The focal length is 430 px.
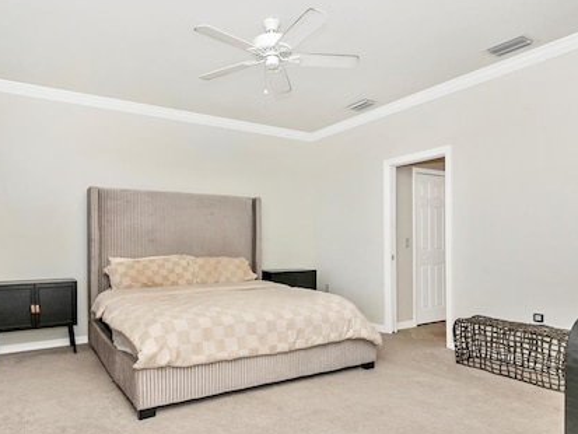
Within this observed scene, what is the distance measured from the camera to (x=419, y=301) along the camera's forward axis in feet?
18.5

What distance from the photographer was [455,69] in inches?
162

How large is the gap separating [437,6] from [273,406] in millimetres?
2814

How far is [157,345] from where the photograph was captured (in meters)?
2.53

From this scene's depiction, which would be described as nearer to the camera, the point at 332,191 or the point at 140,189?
the point at 140,189

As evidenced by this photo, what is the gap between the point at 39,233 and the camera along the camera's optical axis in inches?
164

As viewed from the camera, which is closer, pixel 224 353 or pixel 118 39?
pixel 224 353

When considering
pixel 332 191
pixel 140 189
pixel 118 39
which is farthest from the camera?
pixel 332 191

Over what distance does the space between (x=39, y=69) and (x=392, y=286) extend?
4.23 meters

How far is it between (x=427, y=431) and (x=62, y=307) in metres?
3.23

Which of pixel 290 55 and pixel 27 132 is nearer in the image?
pixel 290 55

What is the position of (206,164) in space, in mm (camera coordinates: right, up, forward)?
(-1033, 639, 5319)

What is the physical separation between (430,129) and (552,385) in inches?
103

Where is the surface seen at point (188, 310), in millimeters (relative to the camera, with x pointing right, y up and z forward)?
(-703, -646, 2912)

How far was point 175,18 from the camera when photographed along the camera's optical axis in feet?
9.87

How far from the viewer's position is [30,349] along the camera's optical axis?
401 cm

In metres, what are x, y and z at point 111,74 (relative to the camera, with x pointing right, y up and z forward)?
(-1.64, 1.29, 3.93)

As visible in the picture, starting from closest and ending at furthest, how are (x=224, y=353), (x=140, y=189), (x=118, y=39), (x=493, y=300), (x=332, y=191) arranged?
(x=224, y=353)
(x=118, y=39)
(x=493, y=300)
(x=140, y=189)
(x=332, y=191)

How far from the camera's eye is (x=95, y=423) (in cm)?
239

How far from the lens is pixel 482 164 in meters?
4.19

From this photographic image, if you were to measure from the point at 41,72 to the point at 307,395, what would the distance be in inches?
141

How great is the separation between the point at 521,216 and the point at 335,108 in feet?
7.56

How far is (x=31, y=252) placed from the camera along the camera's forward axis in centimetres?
410
